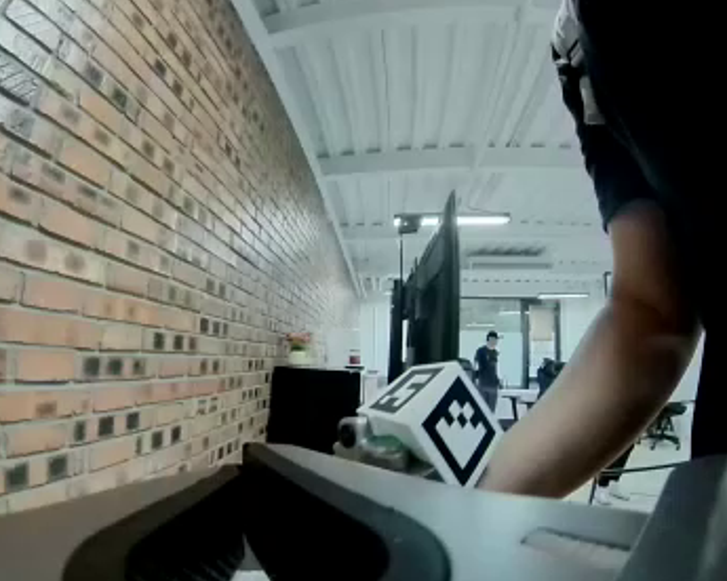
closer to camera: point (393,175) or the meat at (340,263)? meat not found
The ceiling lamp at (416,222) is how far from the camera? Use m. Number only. 1.94
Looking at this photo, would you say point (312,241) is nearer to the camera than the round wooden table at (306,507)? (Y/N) no round wooden table in view
